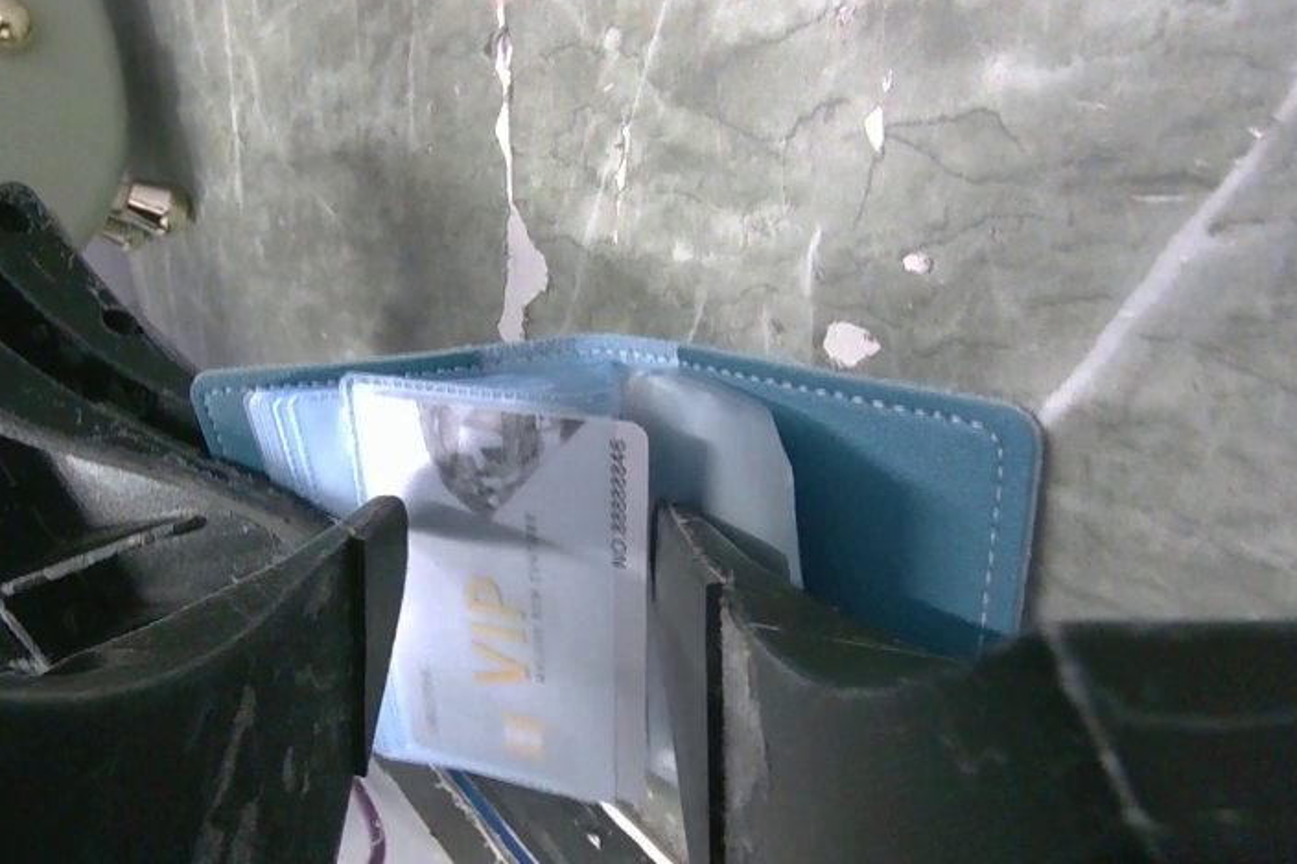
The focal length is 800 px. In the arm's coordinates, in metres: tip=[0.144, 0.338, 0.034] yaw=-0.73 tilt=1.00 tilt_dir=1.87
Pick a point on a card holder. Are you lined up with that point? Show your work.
Card holder: pixel (911, 457)
Spot straight below the gripper: (529, 518)
Offset right in the picture ≈ 0.058 m
Offset up in the picture ≈ 0.029 m
Picture right, in the arm's axes = (cos(yaw), sin(yaw)) = (cos(-0.73), sin(-0.73)) = (0.745, -0.667)
Picture up, in the arm's axes = (-sin(yaw), cos(yaw)) = (0.667, 0.745)
Move = offset right × picture right + offset up × picture up = 0.058 × (0.745, -0.667) + 0.029 × (0.667, 0.745) = (0.063, -0.017) m
Target = tip + move = (0.144, 0.338) + (0.063, -0.017) = (0.207, 0.321) m
Distance to move = √(0.063² + (-0.017)²) = 0.065 m
Lined up (within 0.02 m)? 0.065 ≥ 0.02, so no
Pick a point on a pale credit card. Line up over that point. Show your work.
Pale credit card: pixel (520, 481)
Spot straight below the gripper: (529, 518)
Offset right in the picture ≈ 0.006 m
Offset up in the picture ≈ 0.012 m
Picture right, in the arm's axes = (cos(yaw), sin(yaw)) = (cos(-0.73), sin(-0.73)) = (0.745, -0.667)
Picture up, in the arm's axes = (-sin(yaw), cos(yaw)) = (0.667, 0.745)
Move = offset right × picture right + offset up × picture up = 0.006 × (0.745, -0.667) + 0.012 × (0.667, 0.745) = (0.012, 0.005) m
Target = tip + move = (0.144, 0.338) + (0.012, 0.005) = (0.156, 0.343) m
Distance to move = √(0.012² + 0.005²) = 0.013 m
Lined up before moving (within 0.02 m)? 0.013 < 0.02, so yes
